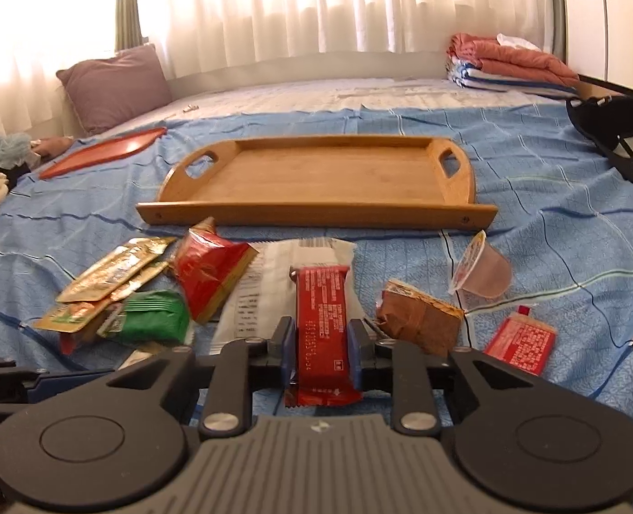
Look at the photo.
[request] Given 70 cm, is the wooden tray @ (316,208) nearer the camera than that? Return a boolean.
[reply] true
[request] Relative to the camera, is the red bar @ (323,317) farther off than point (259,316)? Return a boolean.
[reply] false
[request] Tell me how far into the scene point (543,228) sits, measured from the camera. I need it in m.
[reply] roughly 0.261 m
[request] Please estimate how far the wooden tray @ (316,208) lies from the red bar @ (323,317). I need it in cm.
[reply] roughly 17.9 cm
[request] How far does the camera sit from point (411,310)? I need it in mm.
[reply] roughly 186 mm
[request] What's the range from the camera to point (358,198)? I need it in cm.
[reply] roughly 34.5 cm
